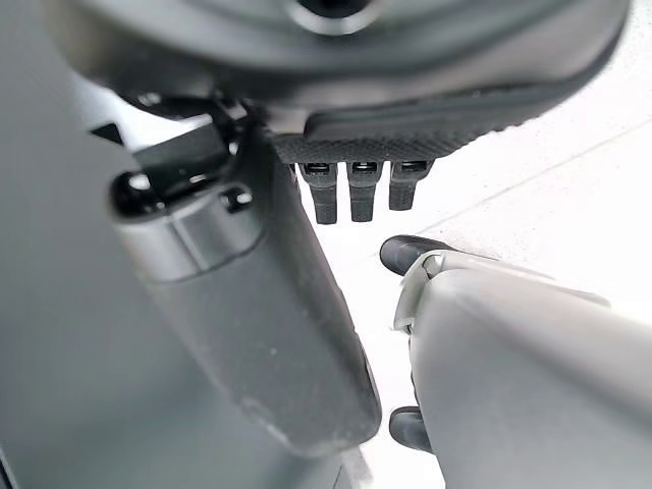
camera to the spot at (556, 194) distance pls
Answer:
roughly 43.4 centimeters
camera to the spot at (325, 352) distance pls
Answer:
roughly 7.3 centimeters
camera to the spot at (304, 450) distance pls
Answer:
roughly 8.6 centimeters
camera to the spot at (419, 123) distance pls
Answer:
roughly 5.5 centimeters
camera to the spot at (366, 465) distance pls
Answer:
roughly 50.4 centimeters
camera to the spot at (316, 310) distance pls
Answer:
roughly 6.8 centimeters
